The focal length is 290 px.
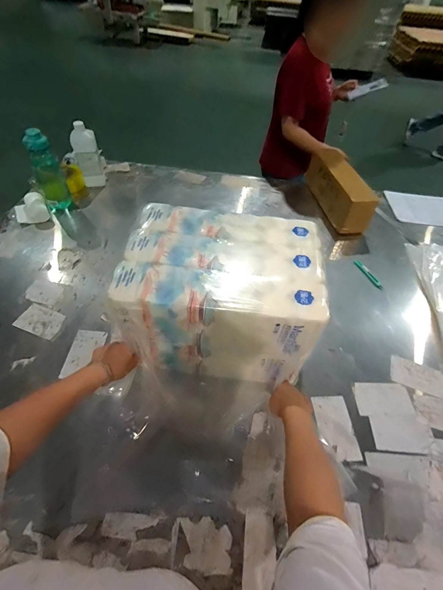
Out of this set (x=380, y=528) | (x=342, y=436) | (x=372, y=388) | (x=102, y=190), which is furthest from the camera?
(x=102, y=190)

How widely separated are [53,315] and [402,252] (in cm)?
110.3

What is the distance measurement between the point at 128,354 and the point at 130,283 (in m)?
0.14

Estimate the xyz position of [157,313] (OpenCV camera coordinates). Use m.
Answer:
(-0.109, 0.031, 0.490)

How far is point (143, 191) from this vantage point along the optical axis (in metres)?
1.19

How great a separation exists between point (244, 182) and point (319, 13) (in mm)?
689

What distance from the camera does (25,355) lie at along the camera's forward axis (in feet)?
2.21

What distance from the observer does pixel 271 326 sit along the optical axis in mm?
486

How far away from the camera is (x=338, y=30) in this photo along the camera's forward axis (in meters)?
1.18

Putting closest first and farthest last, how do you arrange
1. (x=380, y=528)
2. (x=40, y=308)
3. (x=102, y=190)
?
1. (x=380, y=528)
2. (x=40, y=308)
3. (x=102, y=190)

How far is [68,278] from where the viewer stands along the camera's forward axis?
83.8 cm

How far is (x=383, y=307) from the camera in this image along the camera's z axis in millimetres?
844

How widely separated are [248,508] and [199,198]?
1.06 m

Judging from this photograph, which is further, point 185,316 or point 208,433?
point 208,433

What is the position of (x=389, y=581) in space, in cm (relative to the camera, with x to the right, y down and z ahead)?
(27.2, 46.5, 46.5)

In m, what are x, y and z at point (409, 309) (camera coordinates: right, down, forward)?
(0.543, 0.042, 0.830)

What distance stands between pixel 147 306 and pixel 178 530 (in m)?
0.38

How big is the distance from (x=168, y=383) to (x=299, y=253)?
397mm

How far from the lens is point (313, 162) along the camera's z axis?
3.895 ft

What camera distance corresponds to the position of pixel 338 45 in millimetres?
1231

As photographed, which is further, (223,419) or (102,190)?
(102,190)

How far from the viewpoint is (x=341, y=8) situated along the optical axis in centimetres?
111.8

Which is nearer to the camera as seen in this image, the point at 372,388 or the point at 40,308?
the point at 372,388
